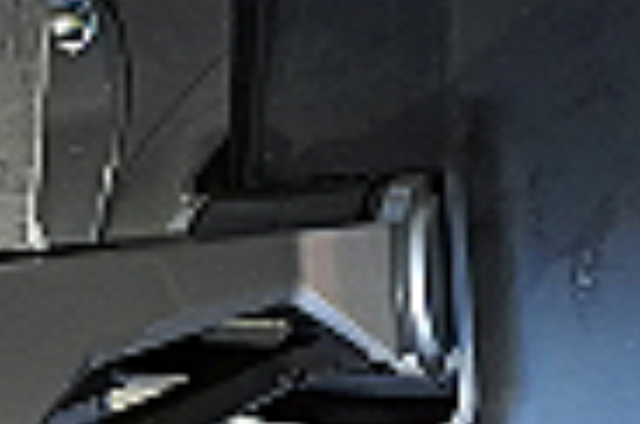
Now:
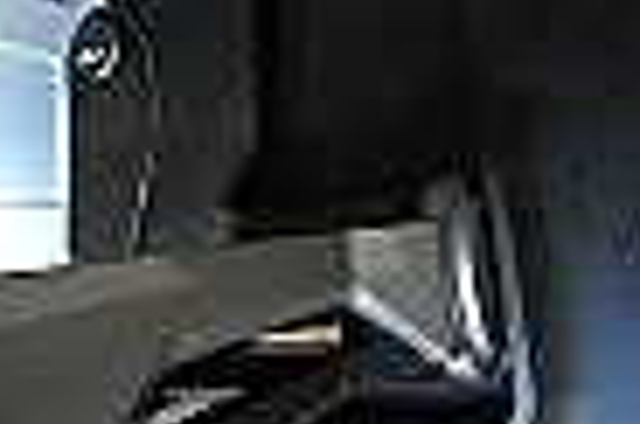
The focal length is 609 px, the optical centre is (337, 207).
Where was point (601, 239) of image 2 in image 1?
[554, 249]
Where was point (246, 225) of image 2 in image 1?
[207, 212]
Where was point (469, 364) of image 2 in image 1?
[414, 364]
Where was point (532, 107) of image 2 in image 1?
[498, 113]
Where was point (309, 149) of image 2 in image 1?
[280, 137]
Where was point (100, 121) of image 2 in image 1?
[73, 94]
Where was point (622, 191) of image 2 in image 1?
[578, 203]
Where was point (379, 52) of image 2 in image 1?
[355, 44]
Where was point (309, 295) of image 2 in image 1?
[251, 296]
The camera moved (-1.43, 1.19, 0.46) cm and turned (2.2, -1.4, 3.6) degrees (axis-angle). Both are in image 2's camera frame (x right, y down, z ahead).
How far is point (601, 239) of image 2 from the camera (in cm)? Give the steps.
Same point in image 1: (554, 249)
Lens distortion: small
With the camera's turn undone = (554, 249) rotated by (-2.2, 1.4, -3.6) degrees = (575, 259)
Shift in x = 575 − 601 = -26 px
Pixels from centre = 575 − 337 = 238 px
Depth = (focal length × move right − pixels from centre × move ahead) / shift = (609 × (-1.43) − 238 × 0.46) / (-26) = (-870.87 − 109.48) / (-26) = -980.35 / (-26) = 37.7 cm
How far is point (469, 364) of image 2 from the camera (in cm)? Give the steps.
Same point in image 1: (414, 364)
Lens distortion: small
With the camera's turn undone = (414, 364) rotated by (-2.2, 1.4, -3.6) degrees = (441, 384)
Shift in x = 441 − 469 = -28 px
Pixels from centre = 441 − 337 = 104 px
Depth = (focal length × move right − pixels from centre × move ahead) / shift = (609 × (-1.43) − 104 × 0.46) / (-28) = (-870.87 − 47.84) / (-28) = -918.71 / (-28) = 32.8 cm
